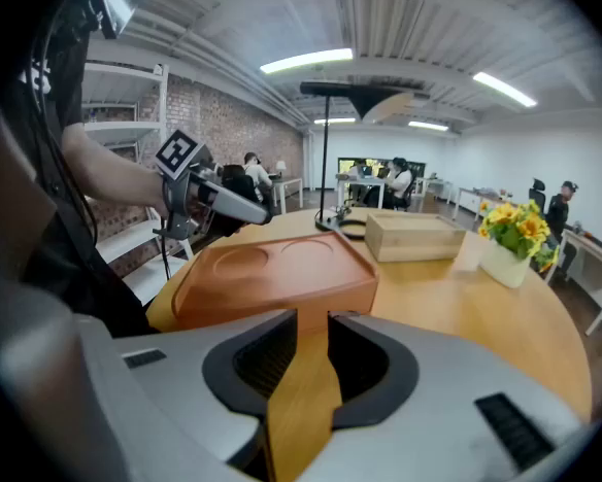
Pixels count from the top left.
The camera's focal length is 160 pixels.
**Where along the depth axis is pixel (252, 261), counting from the camera, in cm? A rough figure will do.**
23 centimeters

**Which of these is closer to the viewer: pixel (314, 221) or pixel (279, 315)?**
pixel (279, 315)

**Could you estimate how far pixel (374, 182) is from the camera, in cm? A rough figure will do.**
236 centimeters

